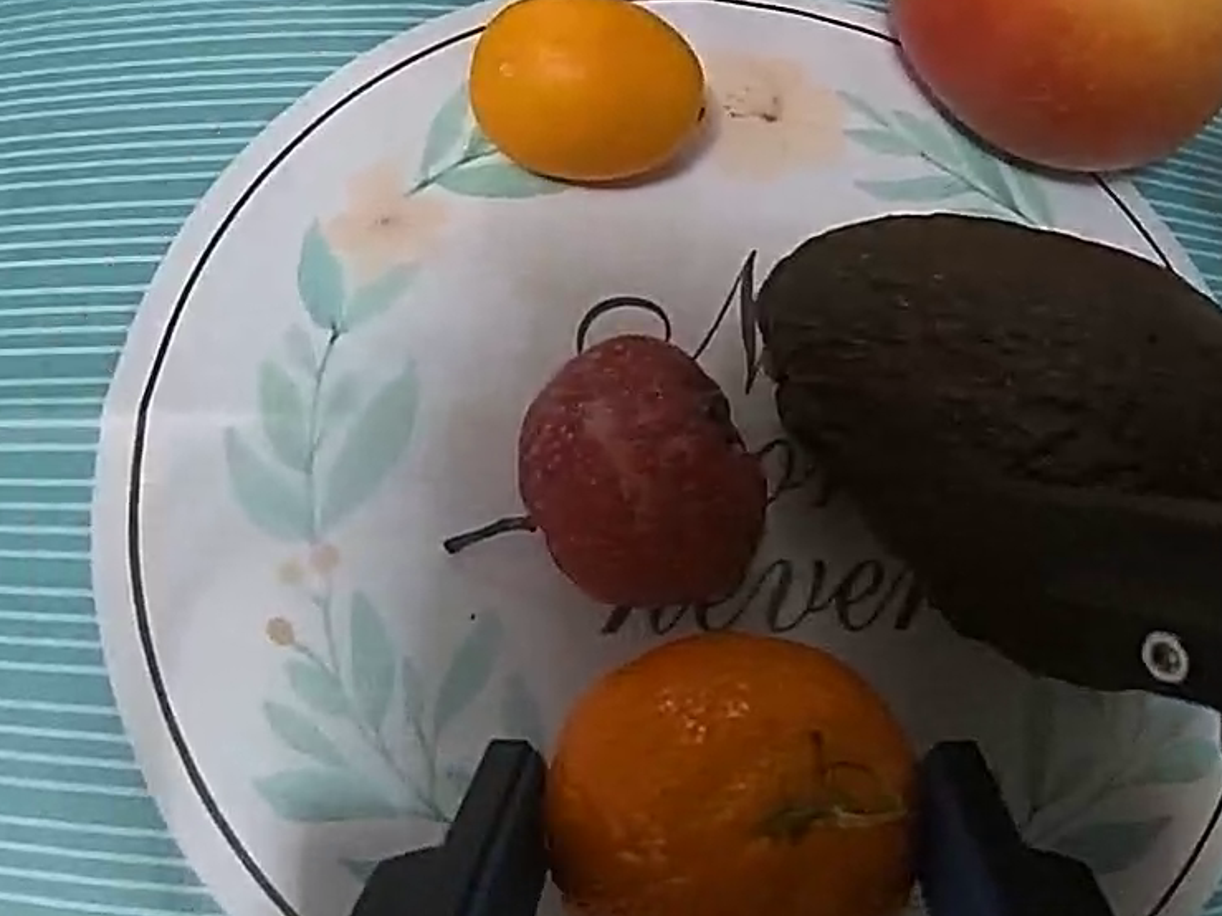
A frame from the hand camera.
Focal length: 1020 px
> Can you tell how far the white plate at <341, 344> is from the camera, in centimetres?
14.7 cm.
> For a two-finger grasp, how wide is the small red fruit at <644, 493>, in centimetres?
I'd put it at 2.7 cm.
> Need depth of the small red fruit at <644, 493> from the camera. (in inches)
Roughly 4.6 in from the viewpoint.
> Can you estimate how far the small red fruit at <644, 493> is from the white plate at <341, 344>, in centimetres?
About 6.2 cm.
